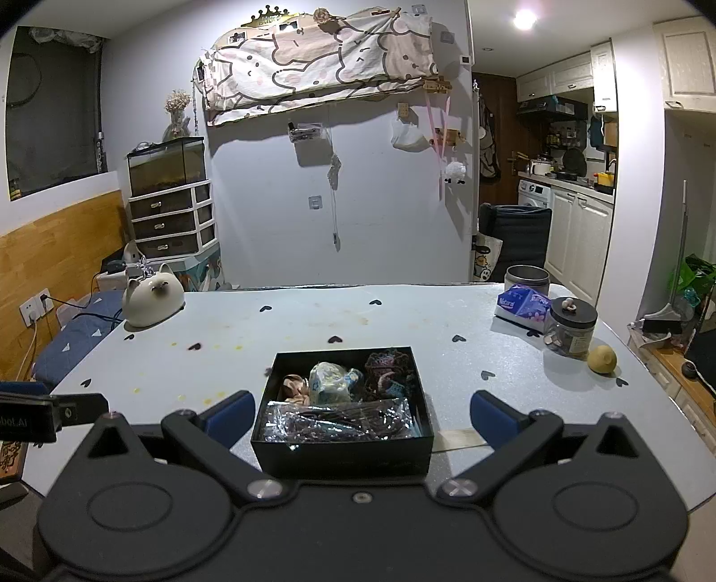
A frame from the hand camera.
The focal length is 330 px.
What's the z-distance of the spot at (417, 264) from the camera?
1.44 m
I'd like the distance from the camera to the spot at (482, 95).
2.73 m
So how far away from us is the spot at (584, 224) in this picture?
1.94 m
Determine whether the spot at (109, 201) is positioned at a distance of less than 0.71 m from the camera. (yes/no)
No
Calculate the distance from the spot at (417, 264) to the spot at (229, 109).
1.06 m
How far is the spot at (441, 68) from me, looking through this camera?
1.04 m
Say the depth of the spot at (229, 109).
1.11 m
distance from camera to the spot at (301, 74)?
1.05 m
